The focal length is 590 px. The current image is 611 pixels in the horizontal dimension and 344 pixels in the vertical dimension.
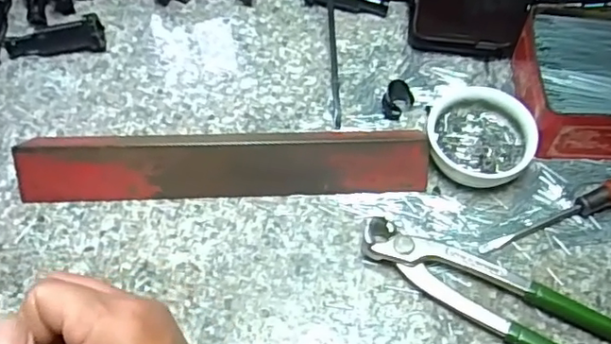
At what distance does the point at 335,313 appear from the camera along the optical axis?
1.158 feet

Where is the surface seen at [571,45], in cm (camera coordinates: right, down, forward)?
(19.3, -9.1, 42.3)

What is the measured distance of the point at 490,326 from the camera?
1.117 feet

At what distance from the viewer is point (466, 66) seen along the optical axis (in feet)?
1.508

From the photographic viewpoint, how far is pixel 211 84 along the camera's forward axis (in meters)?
0.452

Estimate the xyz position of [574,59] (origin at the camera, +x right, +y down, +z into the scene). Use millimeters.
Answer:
(194, -81, 420)

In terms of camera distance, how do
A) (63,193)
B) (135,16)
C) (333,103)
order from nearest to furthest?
(63,193) → (333,103) → (135,16)

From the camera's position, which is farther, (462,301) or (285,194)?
(285,194)

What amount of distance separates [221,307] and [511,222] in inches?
7.64

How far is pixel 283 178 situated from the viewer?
39.6 cm

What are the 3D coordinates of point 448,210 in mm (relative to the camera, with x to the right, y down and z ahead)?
(96, 26, 391)

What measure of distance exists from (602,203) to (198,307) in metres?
0.269

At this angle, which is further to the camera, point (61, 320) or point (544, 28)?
point (544, 28)

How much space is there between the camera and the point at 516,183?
0.400 meters

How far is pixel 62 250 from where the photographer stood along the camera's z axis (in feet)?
1.246

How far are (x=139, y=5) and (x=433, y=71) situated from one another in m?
0.239

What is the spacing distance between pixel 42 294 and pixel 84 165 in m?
0.162

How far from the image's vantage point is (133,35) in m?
0.477

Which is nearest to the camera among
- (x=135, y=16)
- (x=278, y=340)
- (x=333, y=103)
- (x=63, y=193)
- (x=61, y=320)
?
(x=61, y=320)

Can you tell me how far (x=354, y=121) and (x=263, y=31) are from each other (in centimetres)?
11.0

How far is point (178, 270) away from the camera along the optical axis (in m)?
0.371

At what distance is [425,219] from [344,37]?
0.170 m

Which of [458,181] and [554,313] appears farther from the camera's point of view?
[458,181]
